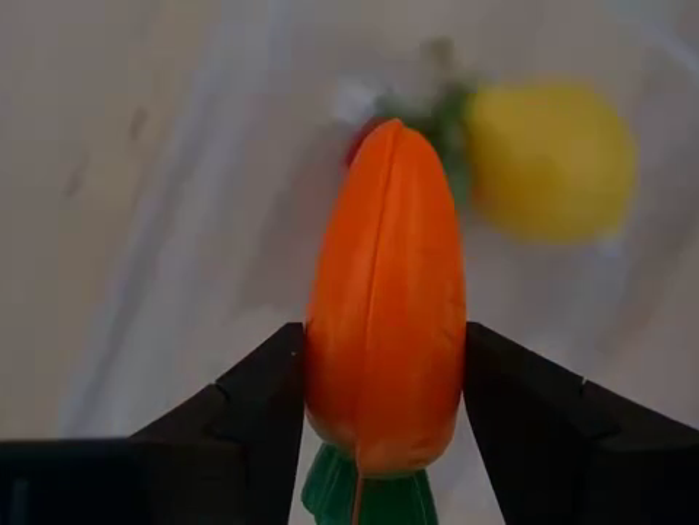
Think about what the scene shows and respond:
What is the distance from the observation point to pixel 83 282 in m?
0.138

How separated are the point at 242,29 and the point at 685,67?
150 millimetres

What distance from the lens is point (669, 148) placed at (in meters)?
0.170

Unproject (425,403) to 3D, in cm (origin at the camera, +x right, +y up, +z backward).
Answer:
(1.5, -2.7, -9.1)

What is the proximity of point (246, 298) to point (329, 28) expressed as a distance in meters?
0.085

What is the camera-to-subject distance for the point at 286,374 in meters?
0.079

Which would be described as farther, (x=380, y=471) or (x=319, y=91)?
(x=319, y=91)

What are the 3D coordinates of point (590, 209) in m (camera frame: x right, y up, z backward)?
(0.062, 0.014, -0.122)

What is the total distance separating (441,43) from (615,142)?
6.0cm

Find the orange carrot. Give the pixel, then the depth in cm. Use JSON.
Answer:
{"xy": [385, 292], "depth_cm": 9.0}

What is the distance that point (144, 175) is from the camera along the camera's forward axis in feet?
0.445

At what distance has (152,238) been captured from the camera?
14.0cm

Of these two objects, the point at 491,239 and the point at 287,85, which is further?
the point at 491,239

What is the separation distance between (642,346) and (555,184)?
0.356 feet

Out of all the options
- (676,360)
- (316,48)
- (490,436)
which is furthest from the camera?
(676,360)

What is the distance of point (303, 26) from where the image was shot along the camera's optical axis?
0.136 metres

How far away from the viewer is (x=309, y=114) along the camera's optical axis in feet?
0.465

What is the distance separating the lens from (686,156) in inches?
6.81
